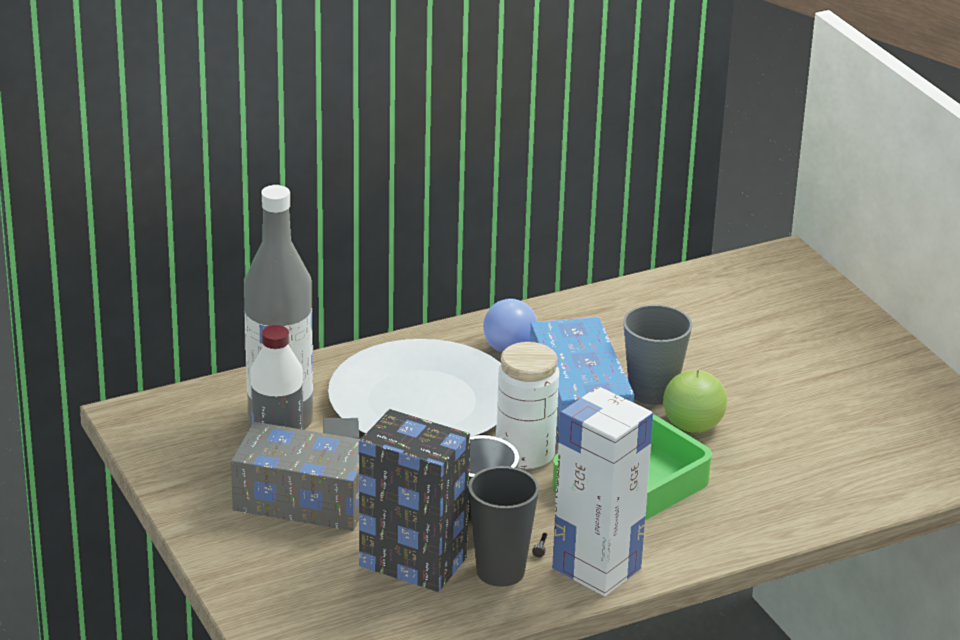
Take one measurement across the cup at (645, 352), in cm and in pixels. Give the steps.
True size ~ 7.0 cm
Edges: (625, 347), (683, 361)
Size in pixels = sqrt((683 - 625)**2 + (361 - 347)**2) = 60 px
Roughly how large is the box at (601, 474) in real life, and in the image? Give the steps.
True size ~ 21.8 cm
Edges: (593, 589), (608, 391)
Size in pixels = sqrt((608 - 593)**2 + (589 - 391)**2) = 199 px
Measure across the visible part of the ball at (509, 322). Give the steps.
True size ~ 6.4 cm
Edges: (484, 333), (533, 313)
Size in pixels = sqrt((533 - 484)**2 + (333 - 313)**2) = 53 px
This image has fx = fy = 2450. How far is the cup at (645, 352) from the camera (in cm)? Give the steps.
Distance from the camera = focal length * true size / size in pixels = 2450 * 7.0 / 60 = 285.8 cm
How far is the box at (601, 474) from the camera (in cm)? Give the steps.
Distance from the camera = focal length * true size / size in pixels = 2450 * 21.8 / 199 = 268.4 cm
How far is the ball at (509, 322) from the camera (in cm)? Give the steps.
Distance from the camera = focal length * true size / size in pixels = 2450 * 6.4 / 53 = 295.8 cm
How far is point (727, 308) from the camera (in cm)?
308.6
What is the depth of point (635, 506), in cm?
256.9
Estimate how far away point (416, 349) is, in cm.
296.1
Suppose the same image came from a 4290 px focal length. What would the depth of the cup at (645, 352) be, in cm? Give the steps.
Distance from the camera = focal length * true size / size in pixels = 4290 * 7.0 / 60 = 500.5 cm
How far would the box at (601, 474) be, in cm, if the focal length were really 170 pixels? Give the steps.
Distance from the camera = focal length * true size / size in pixels = 170 * 21.8 / 199 = 18.6 cm
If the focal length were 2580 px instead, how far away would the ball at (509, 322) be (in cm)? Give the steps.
Distance from the camera = focal length * true size / size in pixels = 2580 * 6.4 / 53 = 311.5 cm
